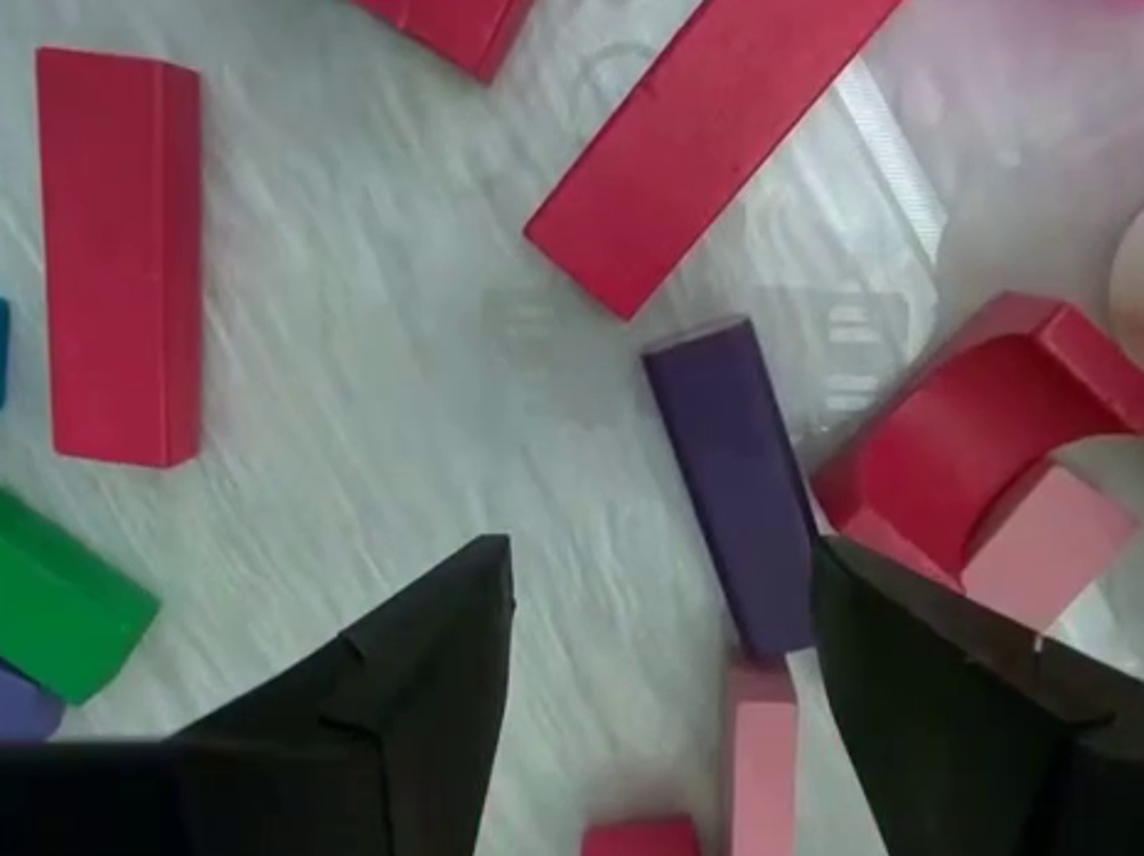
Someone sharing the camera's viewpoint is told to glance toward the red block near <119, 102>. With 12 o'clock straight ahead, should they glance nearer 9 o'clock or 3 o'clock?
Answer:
9 o'clock
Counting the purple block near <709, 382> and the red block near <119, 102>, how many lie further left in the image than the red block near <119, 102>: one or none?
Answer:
None
